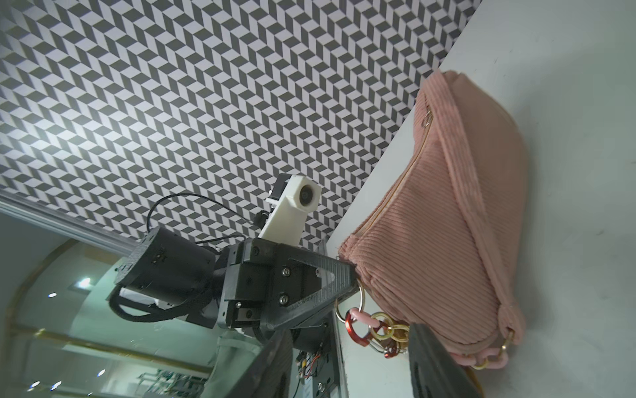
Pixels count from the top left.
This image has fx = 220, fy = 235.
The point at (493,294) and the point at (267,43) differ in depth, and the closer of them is the point at (493,294).
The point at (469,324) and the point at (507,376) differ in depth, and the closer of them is the point at (469,324).
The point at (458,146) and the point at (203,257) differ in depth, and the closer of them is the point at (458,146).
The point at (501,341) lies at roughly 17.7 cm from the camera.
